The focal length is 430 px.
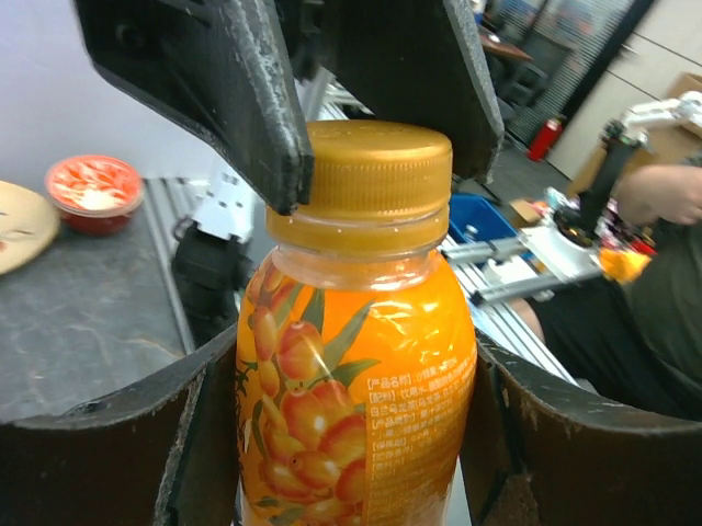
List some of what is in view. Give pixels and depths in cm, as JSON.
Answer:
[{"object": "orange juice bottle", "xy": [355, 372], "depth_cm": 8.3}]

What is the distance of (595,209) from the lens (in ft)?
2.92

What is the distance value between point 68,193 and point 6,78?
0.522ft

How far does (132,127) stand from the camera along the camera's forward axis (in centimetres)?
67.9

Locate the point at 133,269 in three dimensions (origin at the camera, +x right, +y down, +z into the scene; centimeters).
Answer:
(-32.0, 0.7, 60.9)

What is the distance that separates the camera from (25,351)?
479 mm

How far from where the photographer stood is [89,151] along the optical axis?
2.206 feet

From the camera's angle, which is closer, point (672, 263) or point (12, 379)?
point (12, 379)

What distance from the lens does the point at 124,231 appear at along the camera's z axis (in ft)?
2.14

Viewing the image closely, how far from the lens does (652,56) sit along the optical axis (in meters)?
3.12

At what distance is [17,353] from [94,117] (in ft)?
1.19

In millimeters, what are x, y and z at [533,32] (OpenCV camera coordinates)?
(1570, -2072, 3790)

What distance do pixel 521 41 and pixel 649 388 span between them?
388.8cm

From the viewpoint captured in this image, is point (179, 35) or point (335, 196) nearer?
point (335, 196)

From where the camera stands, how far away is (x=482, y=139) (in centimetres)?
11.0

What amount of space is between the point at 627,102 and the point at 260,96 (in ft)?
13.24

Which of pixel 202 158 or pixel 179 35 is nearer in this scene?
pixel 179 35

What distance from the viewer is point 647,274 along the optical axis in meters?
0.90
